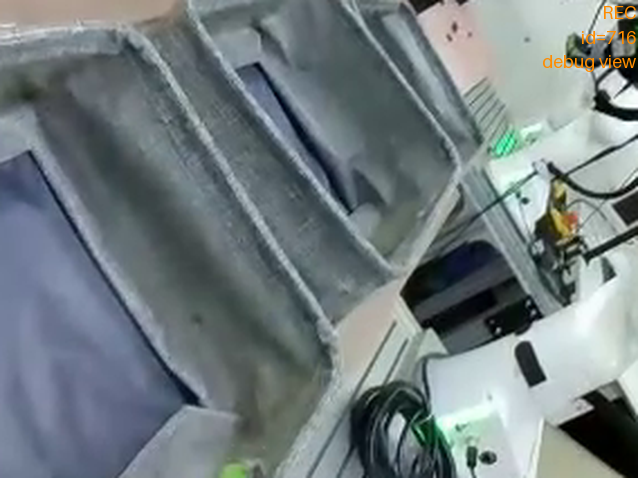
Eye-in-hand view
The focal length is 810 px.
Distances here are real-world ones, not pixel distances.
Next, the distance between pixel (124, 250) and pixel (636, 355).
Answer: 697 millimetres
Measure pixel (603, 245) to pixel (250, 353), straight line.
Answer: 2107 millimetres
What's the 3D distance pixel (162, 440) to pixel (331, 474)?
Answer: 410 millimetres
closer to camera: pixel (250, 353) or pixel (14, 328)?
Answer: pixel (14, 328)
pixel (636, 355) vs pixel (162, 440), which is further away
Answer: pixel (636, 355)
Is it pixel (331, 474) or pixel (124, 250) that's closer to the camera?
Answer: pixel (124, 250)
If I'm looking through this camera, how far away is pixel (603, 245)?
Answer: 2351 millimetres
